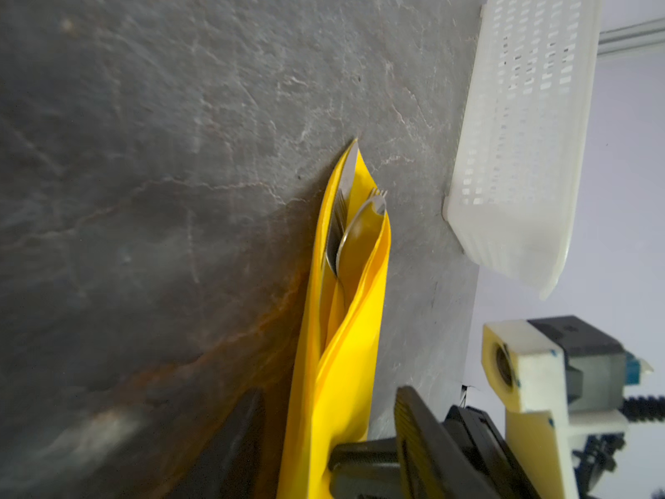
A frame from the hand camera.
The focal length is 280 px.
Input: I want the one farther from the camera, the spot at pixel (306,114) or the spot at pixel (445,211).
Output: The spot at pixel (445,211).
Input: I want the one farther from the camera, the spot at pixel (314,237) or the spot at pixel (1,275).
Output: The spot at pixel (314,237).
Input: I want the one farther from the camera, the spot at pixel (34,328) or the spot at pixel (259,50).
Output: The spot at pixel (259,50).
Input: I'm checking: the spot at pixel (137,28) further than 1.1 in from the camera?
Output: Yep.
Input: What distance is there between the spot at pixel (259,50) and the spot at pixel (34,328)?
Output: About 3.8 in.
